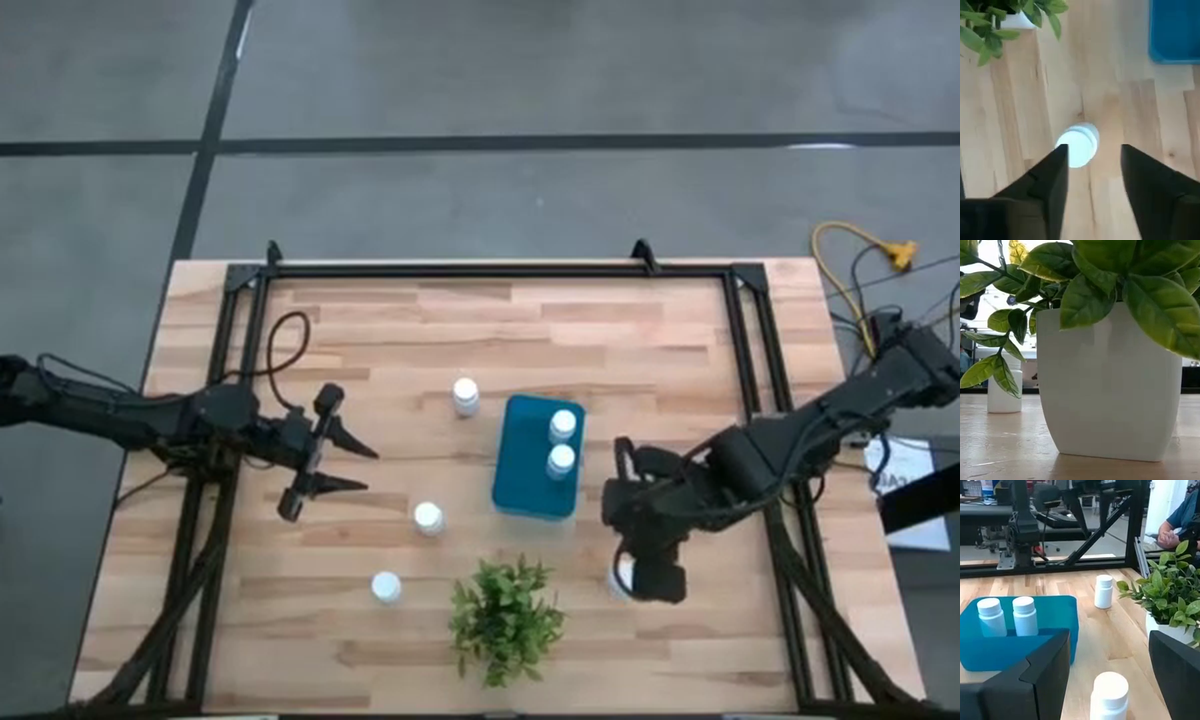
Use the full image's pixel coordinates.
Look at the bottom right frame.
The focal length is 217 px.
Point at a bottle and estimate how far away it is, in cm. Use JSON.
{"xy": [1109, 693], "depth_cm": 21.3}
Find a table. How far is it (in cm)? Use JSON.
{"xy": [1133, 655], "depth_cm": 36.8}
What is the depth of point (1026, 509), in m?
0.582
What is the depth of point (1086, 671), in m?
0.335
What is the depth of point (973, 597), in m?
0.534
